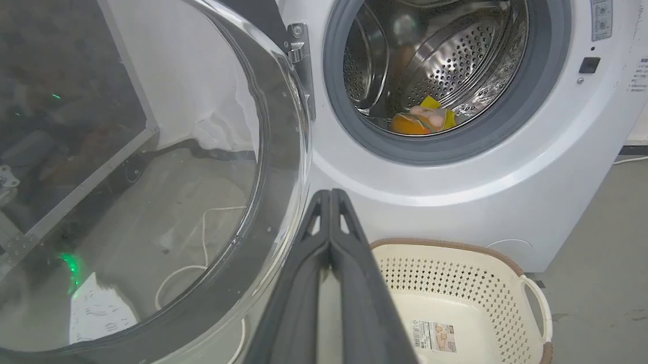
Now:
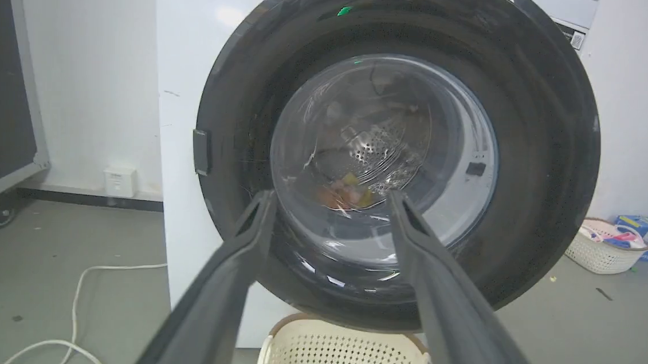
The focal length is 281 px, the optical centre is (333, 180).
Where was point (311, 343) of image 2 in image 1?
[400, 265]
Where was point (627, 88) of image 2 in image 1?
out of view
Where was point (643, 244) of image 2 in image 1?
out of view
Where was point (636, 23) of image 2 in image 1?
out of view
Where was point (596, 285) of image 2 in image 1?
out of view
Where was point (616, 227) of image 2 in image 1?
out of view
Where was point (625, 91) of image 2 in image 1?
out of view
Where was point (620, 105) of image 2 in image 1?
out of view
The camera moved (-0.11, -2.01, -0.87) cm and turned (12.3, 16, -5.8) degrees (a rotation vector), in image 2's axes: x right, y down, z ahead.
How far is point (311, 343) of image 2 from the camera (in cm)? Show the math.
Same point in image 1: (400, 265)
Lens distortion: small
Corrected for the turn = (400, 265) rotated by (-12.3, -16, 5.8) degrees = (310, 337)
Parallax in y = 337 − 343 = -6 px, too small to triangulate
Depth by eye ≈ 57.3 cm
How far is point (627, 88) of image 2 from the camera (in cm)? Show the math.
Same point in image 1: out of view, so can't triangulate
Depth by eye ≈ 99.0 cm
